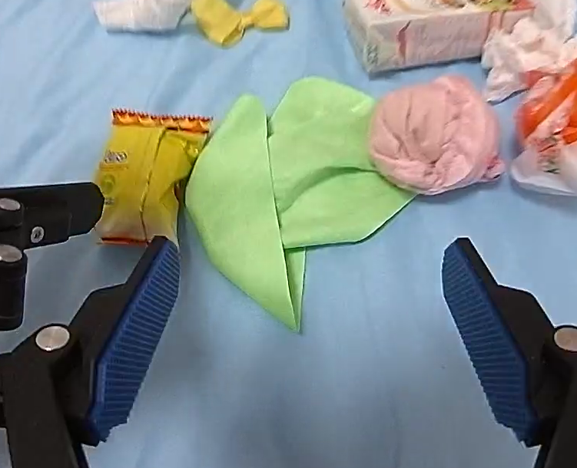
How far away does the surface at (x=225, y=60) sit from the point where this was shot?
11.6 inches
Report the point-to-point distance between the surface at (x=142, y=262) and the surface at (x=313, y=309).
5.1 inches
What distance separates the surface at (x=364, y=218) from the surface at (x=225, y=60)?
5.7 inches
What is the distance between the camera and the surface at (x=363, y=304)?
9.0 inches
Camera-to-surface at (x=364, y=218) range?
9.5 inches
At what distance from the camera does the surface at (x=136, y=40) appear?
12.1 inches
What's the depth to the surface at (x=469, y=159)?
8.6 inches
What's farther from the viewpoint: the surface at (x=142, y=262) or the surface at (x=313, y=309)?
the surface at (x=313, y=309)
